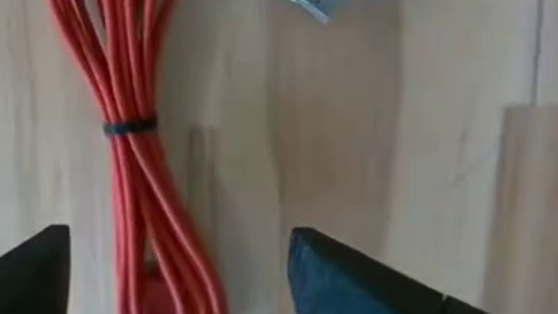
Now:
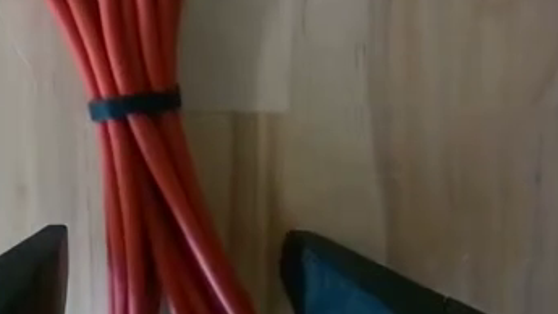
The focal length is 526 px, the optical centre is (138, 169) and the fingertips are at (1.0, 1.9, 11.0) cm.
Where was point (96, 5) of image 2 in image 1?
[109, 72]
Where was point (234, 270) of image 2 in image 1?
[191, 221]
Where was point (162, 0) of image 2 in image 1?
[145, 64]
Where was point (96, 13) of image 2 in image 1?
[107, 71]
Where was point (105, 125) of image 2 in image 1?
[113, 139]
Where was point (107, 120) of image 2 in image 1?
[114, 136]
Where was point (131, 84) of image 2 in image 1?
[128, 115]
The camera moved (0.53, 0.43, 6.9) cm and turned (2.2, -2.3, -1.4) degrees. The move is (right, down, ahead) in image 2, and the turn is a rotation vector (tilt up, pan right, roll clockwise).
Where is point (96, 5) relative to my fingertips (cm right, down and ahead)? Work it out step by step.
Match in image 1: (109, 72)
Lens distortion: small
Without the rotation = (109, 72) rotated by (-2.2, 2.3, 1.4) degrees = (132, 92)
Disparity in y = 92 - 5 = 87 px
Pixels from centre = 92 - 169 = -77 px
Depth = (focal length * move down - pixels from centre * move ahead) / disparity = (526 * 0.43 - (-77) * 6.9) / 87 = (226.18 - (-531.3)) / 87 = 757.48 / 87 = 8.7 cm
Right of the camera = (x - centre x) * depth / focal length = (96 - 138) * 8.7 / 526 = -0.7 cm
Down from the camera = (y - centre y) * depth / focal length = (5 - 169) * 8.7 / 526 = -2.7 cm
From the fingertips = (right, down, depth) - fingertips = (-0.7, -2.7, 8.7) - (1.0, 1.9, 11.0) = (-1.7, -4.6, -2.3) cm
Between the fingers? no
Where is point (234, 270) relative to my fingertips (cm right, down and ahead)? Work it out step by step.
Match in image 1: (191, 221)
Lens distortion: small
Without the rotation = (191, 221) rotated by (-2.2, 2.3, 1.4) degrees = (211, 243)
Disparity in y = 243 - 270 = -27 px
Pixels from centre = 243 - 169 = 74 px
Depth = (focal length * move down - pixels from centre * move ahead) / disparity = (526 * 0.43 - 74 * 6.9) / (-27) = (226.18 - 510.6) / (-27) = -284.42 / (-27) = 10.5 cm
Right of the camera = (x - centre x) * depth / focal length = (234 - 138) * 10.5 / 526 = 1.9 cm
Down from the camera = (y - centre y) * depth / focal length = (270 - 169) * 10.5 / 526 = 2.0 cm
From the fingertips = (right, down, depth) - fingertips = (1.9, 2.0, 10.5) - (1.0, 1.9, 11.0) = (0.9, 0.1, -0.5) cm
Between the fingers? yes
